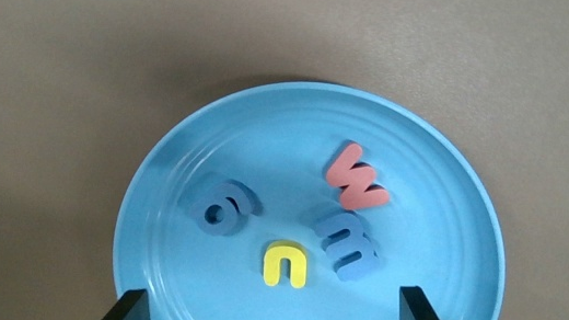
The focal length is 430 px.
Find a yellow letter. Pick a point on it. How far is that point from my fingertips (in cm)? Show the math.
Where the fingertips would meet: at (275, 293), depth ~ 16.4 cm
Yellow letter: at (280, 251), depth ~ 22.5 cm
Ahead = object depth - fingertip depth = 22.5 - 16.4 = 6.1 cm
Right of the fingertips ~ -0.1 cm
Down from the fingertips ~ 0.0 cm
Total distance = sqrt(ahead**2 + right**2 + down**2) = sqrt(6.1**2 + (-0.1)**2 + 0.0**2) = 6.1 cm
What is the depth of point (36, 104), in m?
0.23
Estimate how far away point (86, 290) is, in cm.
24.9
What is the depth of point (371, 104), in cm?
19.9
